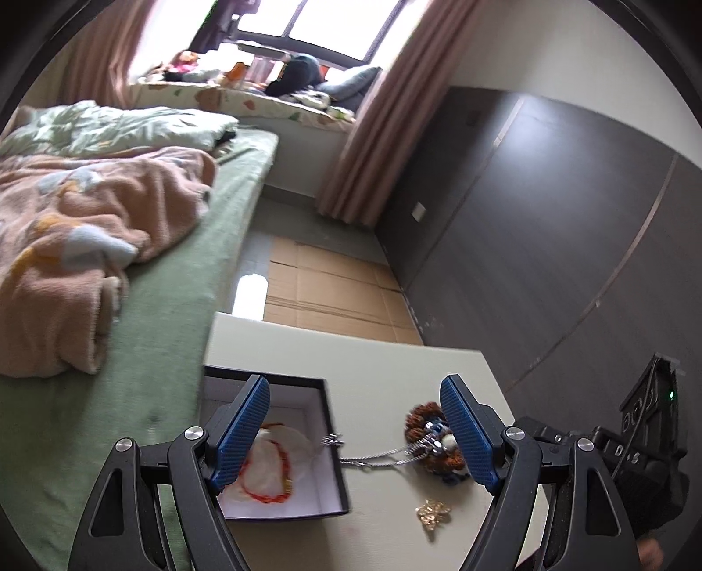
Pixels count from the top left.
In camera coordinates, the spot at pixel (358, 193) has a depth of 61.1 inches.
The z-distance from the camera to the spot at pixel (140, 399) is 7.1 inches.
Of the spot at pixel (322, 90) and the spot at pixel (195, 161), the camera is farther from the spot at pixel (322, 90).
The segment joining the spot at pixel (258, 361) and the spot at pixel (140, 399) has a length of 5.4 inches.
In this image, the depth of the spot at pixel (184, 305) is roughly 11.1 inches.
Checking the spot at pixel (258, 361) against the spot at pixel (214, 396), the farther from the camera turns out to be the spot at pixel (258, 361).
